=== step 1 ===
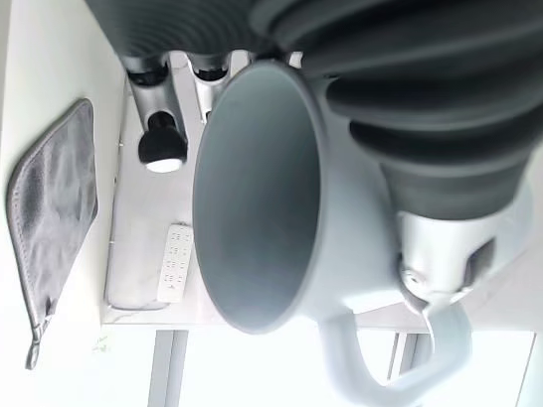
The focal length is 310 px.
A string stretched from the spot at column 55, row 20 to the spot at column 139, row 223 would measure 0.555 m.
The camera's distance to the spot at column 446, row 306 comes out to 0.095 m.
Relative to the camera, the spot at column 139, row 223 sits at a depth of 0.787 m.
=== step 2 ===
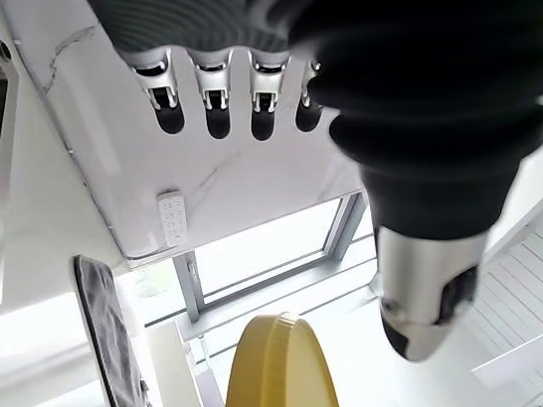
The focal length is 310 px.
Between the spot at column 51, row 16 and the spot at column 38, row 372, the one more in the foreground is the spot at column 38, row 372.
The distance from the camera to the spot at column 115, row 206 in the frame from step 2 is 0.743 m.
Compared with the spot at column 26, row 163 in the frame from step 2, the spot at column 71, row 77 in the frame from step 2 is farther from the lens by 0.200 m.
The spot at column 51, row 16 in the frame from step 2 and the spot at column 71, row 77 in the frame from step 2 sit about 0.093 m from each other.
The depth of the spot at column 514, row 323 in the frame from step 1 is 1.022 m.
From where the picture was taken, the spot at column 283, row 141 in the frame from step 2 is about 0.860 m away.
